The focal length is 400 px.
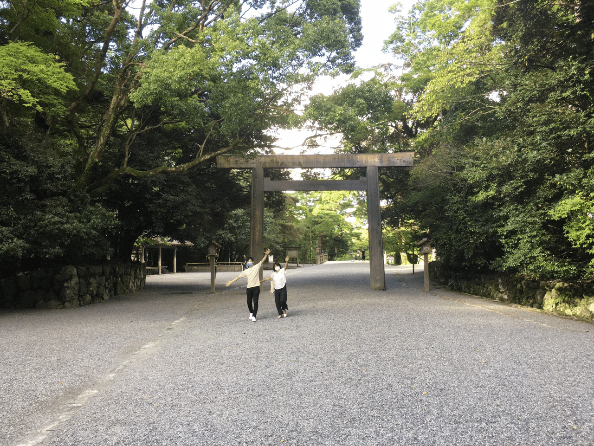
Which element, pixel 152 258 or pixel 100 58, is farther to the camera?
pixel 152 258

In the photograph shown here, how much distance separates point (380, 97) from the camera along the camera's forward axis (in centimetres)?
1484

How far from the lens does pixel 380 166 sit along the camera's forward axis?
14.5 m

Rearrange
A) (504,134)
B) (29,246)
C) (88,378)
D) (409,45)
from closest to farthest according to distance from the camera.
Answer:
(88,378) → (29,246) → (504,134) → (409,45)

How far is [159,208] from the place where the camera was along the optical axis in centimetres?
1381

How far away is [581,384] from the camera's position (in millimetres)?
4223

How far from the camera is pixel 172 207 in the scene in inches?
540

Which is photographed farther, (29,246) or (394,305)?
(394,305)

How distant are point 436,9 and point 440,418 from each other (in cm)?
2129

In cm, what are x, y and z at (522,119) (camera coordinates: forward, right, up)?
(952, 530, 245)

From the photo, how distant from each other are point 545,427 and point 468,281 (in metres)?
11.9

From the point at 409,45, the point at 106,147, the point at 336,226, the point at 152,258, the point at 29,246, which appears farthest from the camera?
the point at 336,226

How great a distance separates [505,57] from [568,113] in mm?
2765

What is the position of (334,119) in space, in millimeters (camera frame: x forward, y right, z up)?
(11875, 1111, 3041)

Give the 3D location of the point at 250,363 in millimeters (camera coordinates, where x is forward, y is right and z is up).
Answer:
(5234, -604, -1815)

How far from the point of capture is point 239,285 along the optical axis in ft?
59.9

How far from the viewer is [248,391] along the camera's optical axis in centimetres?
411

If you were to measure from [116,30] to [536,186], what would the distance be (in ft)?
42.1

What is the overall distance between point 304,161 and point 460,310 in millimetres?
7290

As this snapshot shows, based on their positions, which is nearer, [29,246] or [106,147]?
[29,246]

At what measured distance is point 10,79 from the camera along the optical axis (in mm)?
8773

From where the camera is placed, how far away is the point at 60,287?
11.0m

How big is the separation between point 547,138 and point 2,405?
1011cm
